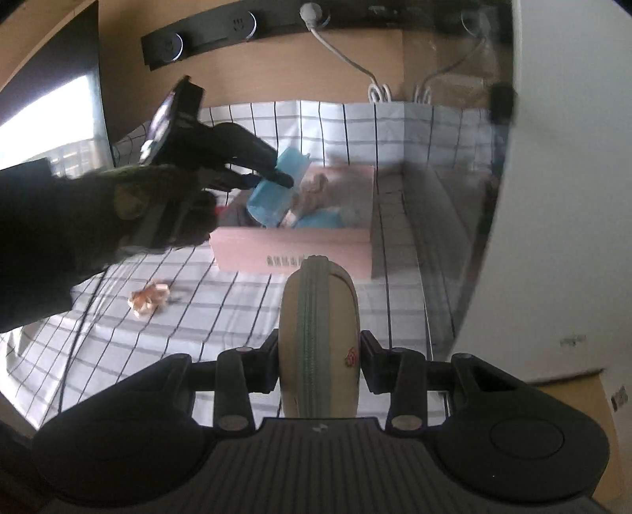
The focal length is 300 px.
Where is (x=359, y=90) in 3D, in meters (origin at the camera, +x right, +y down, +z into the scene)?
(0.072, -0.301, 0.432)

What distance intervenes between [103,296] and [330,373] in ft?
1.362

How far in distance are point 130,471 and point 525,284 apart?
0.657 ft

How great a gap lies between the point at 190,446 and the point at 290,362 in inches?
2.38

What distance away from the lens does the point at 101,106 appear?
37.8cm

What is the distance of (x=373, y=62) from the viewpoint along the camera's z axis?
40.1cm

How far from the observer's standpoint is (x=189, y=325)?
30.9cm

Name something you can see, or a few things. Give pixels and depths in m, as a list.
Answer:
- beige pouch (319,336): 0.109 m

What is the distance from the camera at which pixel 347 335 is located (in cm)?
11.2

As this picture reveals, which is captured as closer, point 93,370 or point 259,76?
point 93,370

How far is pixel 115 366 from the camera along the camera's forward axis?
0.265 meters

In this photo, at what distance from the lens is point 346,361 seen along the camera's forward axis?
108 millimetres

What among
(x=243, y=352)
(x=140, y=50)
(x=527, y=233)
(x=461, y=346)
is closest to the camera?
(x=243, y=352)

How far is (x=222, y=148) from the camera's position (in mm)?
267

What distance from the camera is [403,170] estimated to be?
0.449 metres

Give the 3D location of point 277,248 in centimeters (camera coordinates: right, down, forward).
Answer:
(-4.6, -2.3, 34.2)

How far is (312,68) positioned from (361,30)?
0.111m

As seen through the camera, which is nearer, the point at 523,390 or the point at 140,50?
the point at 523,390
